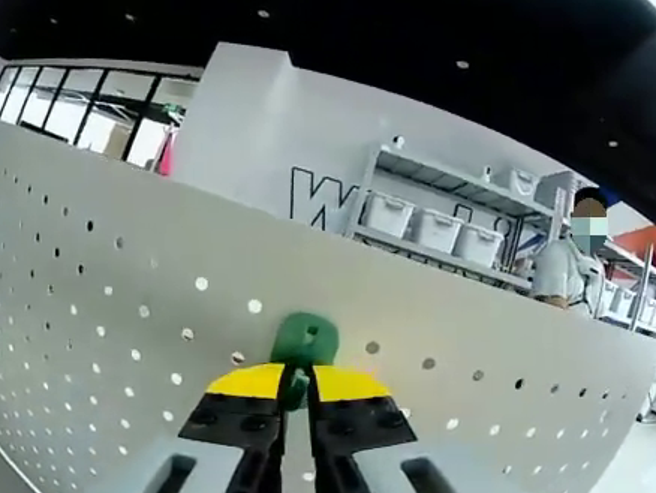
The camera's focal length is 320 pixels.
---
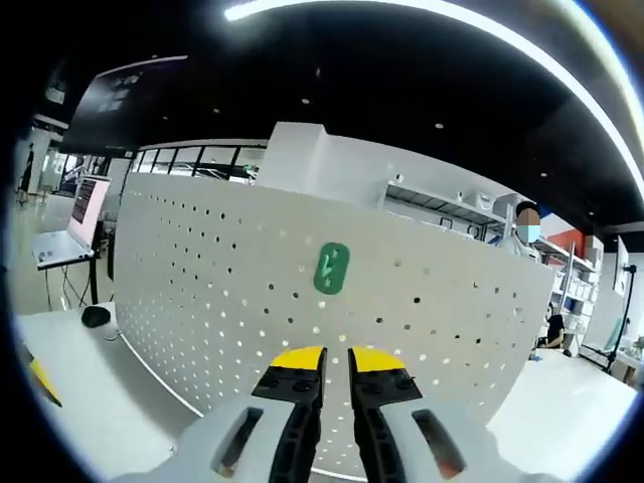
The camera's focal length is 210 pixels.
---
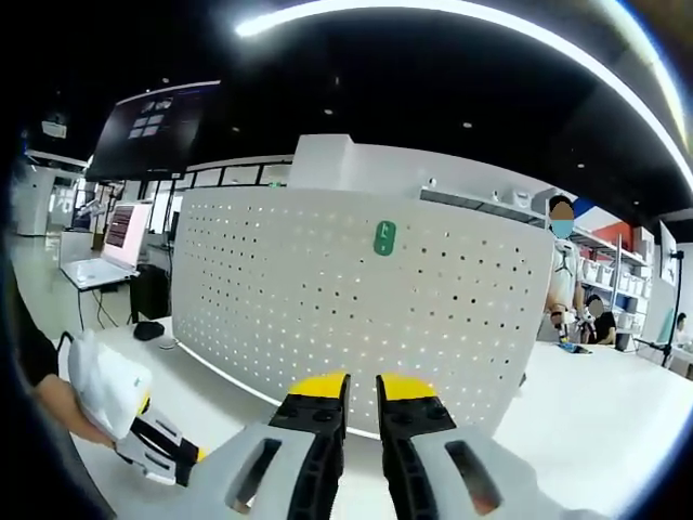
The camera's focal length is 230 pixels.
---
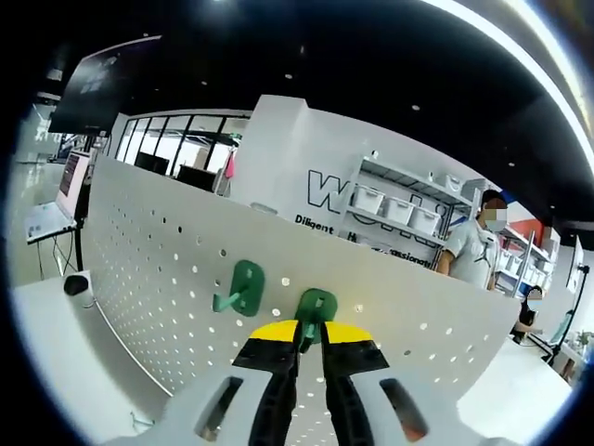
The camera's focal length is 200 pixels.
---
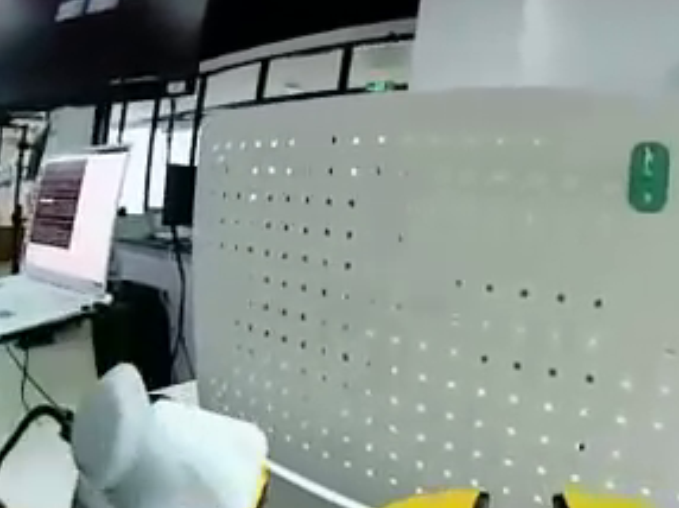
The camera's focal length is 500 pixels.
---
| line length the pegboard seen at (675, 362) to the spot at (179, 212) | 288.1 cm. |
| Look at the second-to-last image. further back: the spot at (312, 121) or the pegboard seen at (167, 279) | The spot at (312, 121). |
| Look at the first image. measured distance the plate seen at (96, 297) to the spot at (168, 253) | 5.5 cm. |
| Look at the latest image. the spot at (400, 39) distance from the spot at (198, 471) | 405.0 cm. |
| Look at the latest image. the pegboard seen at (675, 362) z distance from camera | 25.4 cm. |
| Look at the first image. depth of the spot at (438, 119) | 256.1 cm. |
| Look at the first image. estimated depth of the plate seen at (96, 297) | 13.3 cm. |
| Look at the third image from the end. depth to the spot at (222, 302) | 36.3 cm. |
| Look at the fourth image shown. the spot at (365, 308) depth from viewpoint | 11.6 cm. |
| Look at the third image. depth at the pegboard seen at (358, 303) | 30.3 cm. |
